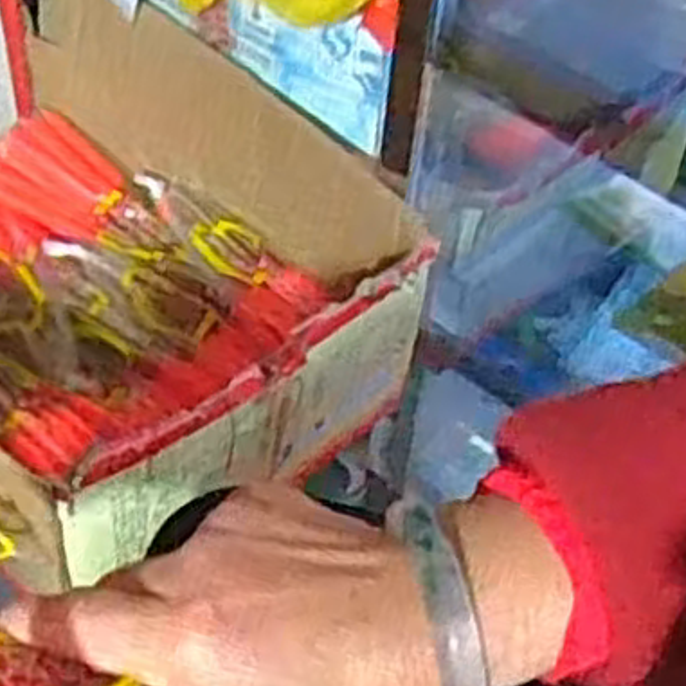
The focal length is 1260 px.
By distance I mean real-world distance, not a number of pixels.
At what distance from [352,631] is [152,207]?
24.38 inches

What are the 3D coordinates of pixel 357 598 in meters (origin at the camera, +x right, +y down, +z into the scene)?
(0.004, 0.070, 0.343)

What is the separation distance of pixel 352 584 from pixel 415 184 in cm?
45.7

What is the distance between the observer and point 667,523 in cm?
35.0

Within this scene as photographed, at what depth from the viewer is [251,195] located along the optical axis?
91.3 centimetres

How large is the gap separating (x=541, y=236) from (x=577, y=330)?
8.5 cm

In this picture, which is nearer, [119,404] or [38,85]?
[119,404]

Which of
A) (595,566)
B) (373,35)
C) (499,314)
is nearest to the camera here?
(595,566)

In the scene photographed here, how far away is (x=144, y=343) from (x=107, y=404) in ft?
0.200

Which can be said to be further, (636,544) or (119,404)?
(119,404)

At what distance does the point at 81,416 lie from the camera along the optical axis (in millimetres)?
780

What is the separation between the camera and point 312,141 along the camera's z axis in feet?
2.751

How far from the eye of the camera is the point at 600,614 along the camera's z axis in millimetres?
348

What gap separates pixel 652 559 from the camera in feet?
1.142

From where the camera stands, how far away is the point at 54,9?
3.075 feet

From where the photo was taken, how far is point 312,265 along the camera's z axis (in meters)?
0.872

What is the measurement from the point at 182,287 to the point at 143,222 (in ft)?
0.239

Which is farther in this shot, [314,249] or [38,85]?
[38,85]

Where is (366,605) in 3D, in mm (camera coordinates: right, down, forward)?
(6, 72, 343)

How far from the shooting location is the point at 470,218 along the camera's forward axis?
2.558ft

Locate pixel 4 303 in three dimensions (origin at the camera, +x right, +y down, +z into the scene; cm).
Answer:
(-23.1, -2.7, 84.8)

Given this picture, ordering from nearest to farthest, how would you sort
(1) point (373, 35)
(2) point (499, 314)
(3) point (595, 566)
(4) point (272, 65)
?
(3) point (595, 566) < (1) point (373, 35) < (4) point (272, 65) < (2) point (499, 314)
